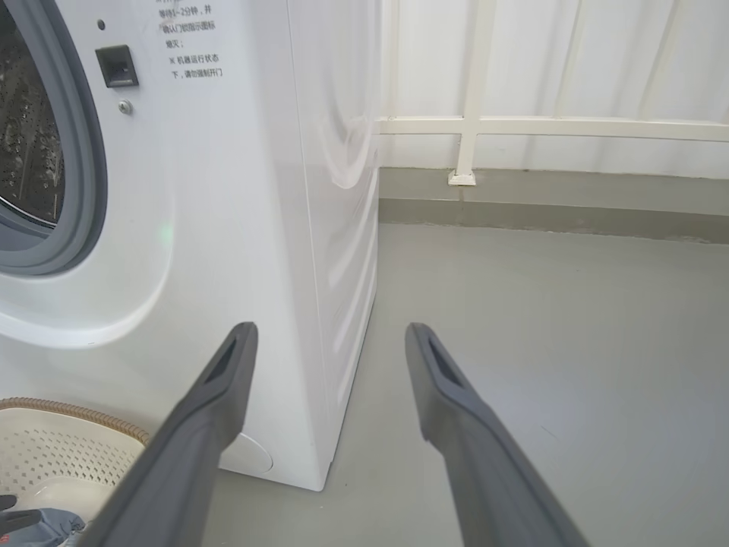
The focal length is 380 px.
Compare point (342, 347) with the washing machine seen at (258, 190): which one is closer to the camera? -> The washing machine seen at (258, 190)
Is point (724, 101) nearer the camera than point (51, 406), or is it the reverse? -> Point (51, 406)
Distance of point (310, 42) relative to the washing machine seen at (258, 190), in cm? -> 10.5 cm
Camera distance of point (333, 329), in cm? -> 38.3 cm
